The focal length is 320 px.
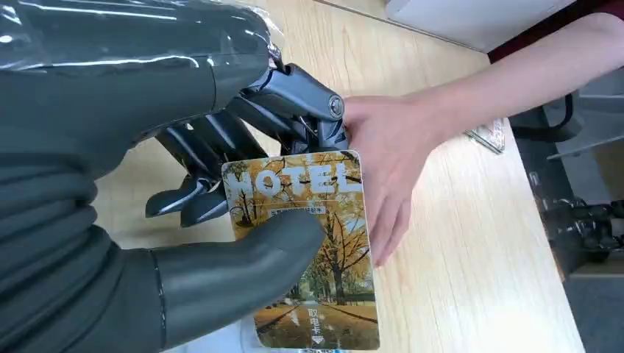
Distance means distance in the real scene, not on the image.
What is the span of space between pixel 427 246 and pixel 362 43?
0.188 m

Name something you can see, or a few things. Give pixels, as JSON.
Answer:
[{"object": "hotel card", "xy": [338, 254]}]

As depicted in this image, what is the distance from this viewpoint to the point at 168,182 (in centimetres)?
16.6

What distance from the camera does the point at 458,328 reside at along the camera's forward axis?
0.845 ft

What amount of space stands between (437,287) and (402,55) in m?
0.222

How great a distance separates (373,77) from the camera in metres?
0.281

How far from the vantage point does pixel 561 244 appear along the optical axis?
5.595 ft

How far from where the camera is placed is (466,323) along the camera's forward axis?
26.5 cm

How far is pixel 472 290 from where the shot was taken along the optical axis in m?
0.282

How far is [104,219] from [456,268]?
266 mm

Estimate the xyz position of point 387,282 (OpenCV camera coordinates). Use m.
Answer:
(0.051, 0.075, 0.227)

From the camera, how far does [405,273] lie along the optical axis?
241mm

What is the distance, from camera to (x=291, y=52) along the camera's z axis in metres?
0.230

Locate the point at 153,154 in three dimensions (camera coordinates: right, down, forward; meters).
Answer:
(-0.086, -0.013, 0.165)
